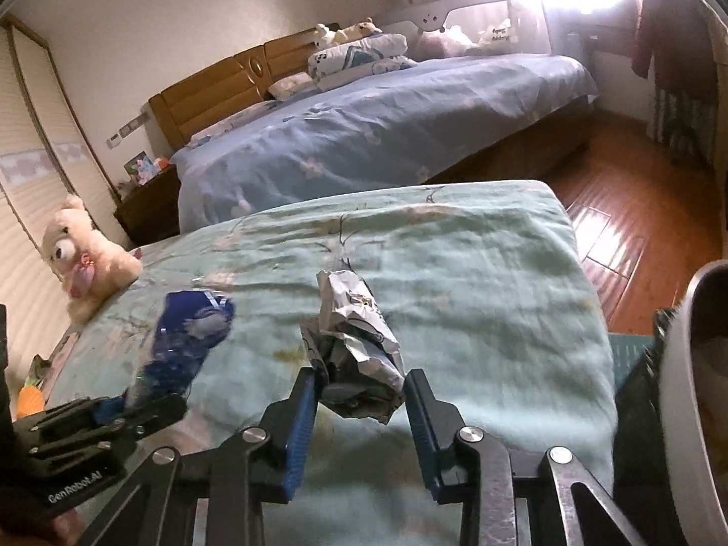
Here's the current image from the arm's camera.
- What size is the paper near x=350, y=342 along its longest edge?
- 6.5 cm
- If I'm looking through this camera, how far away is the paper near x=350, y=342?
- 11.4 cm
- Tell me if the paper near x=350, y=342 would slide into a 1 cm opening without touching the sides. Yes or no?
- no
